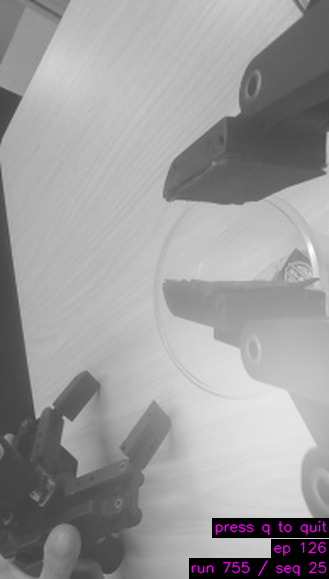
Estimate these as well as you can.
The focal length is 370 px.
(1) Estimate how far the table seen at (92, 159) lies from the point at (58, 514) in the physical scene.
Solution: Approximately 29.8 cm.
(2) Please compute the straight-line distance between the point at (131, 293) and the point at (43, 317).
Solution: 16.2 cm or so.
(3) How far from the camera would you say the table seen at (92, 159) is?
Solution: Maybe 36.2 cm.
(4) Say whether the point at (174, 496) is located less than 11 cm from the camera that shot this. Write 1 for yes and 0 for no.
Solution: 0
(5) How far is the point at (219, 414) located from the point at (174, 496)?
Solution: roughly 7.8 cm
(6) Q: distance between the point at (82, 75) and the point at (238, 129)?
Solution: They're about 38.2 cm apart.
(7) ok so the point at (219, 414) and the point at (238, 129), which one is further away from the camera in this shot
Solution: I think the point at (219, 414).
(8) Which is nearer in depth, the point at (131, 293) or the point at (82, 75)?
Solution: It looks like the point at (131, 293) is nearer.
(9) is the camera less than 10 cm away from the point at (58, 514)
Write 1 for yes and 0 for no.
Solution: 0
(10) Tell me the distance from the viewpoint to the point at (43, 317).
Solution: Somewhere near 42.4 cm.
